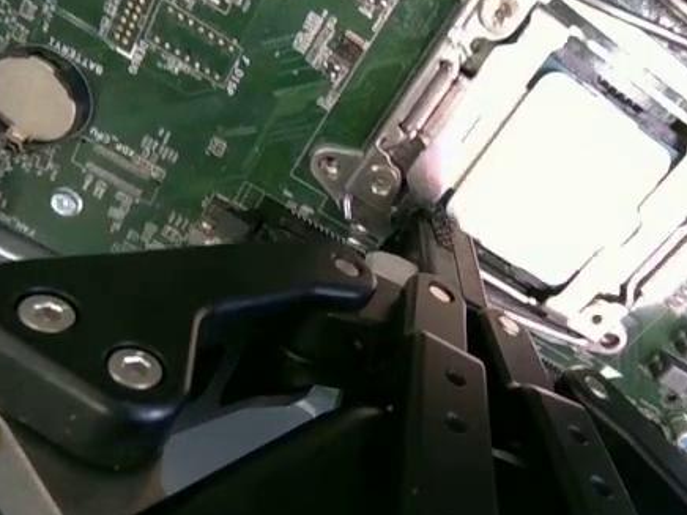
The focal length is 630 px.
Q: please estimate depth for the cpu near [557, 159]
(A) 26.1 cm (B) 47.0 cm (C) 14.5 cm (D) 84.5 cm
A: (C) 14.5 cm
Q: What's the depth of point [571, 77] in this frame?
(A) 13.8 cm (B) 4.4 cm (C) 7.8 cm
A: (A) 13.8 cm
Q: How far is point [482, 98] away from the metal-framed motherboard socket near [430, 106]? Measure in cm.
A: 1.2 cm
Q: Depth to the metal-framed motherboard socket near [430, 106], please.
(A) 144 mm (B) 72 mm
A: (A) 144 mm
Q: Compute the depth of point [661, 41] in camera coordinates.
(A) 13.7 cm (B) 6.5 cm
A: (A) 13.7 cm
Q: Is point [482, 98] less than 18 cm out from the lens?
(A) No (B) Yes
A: (B) Yes
